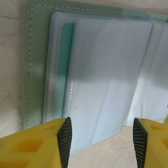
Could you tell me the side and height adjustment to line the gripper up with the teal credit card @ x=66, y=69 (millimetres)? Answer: left by 19, up by 27
